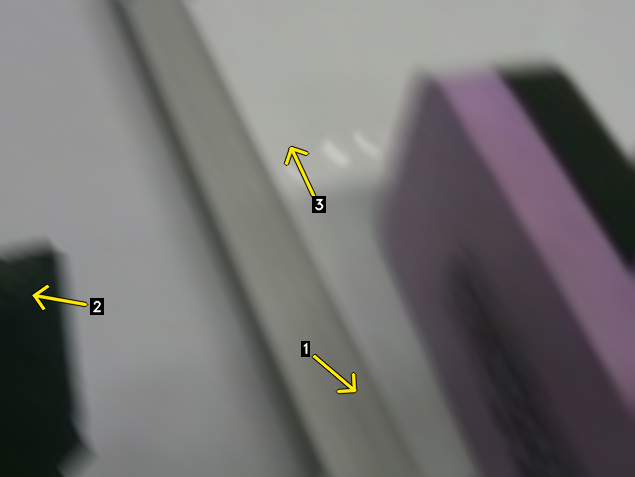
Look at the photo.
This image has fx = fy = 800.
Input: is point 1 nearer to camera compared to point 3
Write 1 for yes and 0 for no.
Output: 1
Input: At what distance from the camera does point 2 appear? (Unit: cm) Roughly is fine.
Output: 8 cm.
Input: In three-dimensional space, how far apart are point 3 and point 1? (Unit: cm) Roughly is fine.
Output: 7 cm.
